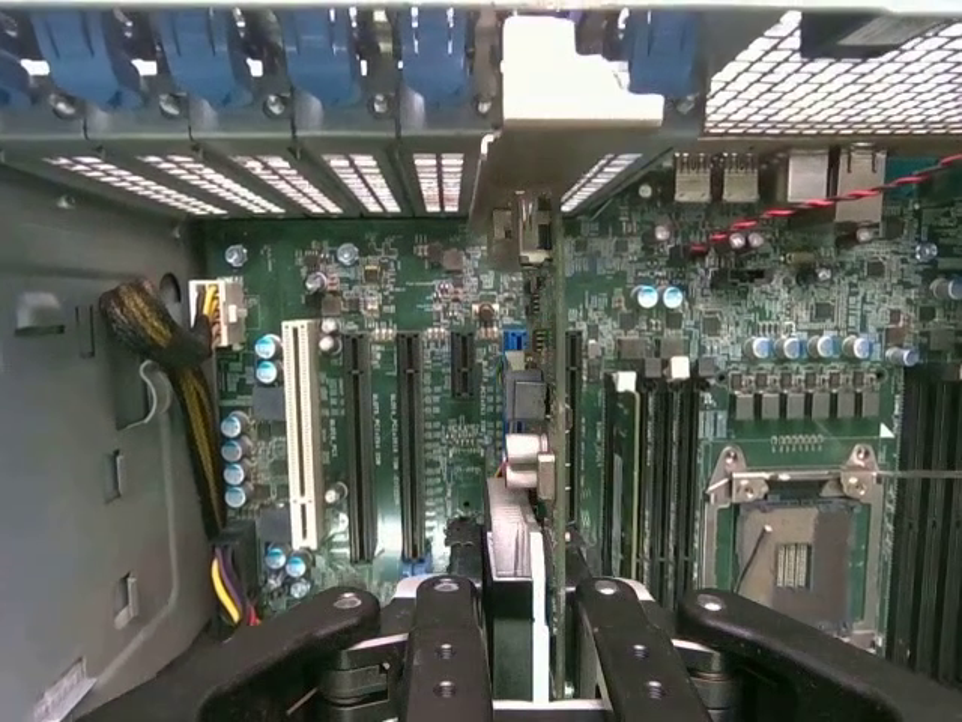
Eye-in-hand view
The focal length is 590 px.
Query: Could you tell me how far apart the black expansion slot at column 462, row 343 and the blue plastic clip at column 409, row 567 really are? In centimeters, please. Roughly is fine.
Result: 9 cm
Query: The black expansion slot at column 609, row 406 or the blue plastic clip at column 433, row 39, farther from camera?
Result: the black expansion slot
